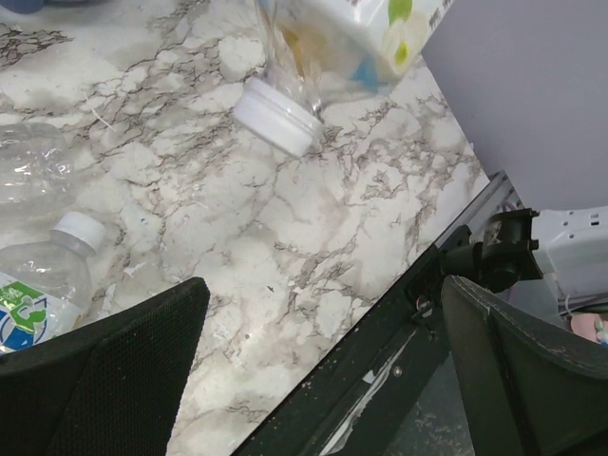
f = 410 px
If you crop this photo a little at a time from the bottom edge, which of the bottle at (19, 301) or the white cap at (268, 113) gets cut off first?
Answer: the bottle
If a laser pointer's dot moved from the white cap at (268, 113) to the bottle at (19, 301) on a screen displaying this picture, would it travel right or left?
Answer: left
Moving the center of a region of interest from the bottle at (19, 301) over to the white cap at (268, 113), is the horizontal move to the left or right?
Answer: right
